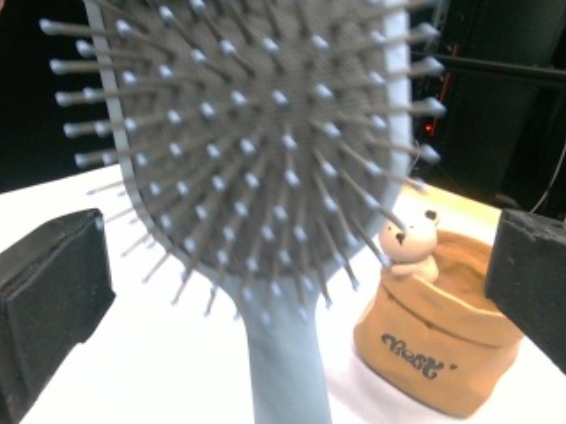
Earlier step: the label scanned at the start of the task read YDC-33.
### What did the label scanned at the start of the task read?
The label read YDC-33.

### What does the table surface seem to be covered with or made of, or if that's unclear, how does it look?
Its material is unclear, but it looks plain, bright white and smooth.

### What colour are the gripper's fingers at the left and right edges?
Black or dark grey

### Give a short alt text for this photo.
Hairbrush held up near a small bear-decorated container

### Point (x=489, y=357) nearer to the lens than point (x=121, y=308)? (yes/no)
yes

